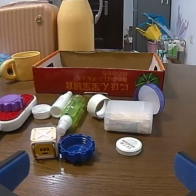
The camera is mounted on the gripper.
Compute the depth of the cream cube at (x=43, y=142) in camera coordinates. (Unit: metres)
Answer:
It's 0.309 m away.
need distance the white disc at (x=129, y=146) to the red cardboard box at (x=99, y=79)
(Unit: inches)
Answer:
Best guess: 9.3 in.
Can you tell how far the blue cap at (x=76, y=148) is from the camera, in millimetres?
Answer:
It's about 335 mm away.
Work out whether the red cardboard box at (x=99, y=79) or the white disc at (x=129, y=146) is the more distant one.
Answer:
The more distant is the red cardboard box.
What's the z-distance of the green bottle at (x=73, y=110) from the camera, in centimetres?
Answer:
42.0 cm or so.
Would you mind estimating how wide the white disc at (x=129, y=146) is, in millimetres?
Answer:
Something like 41 mm.
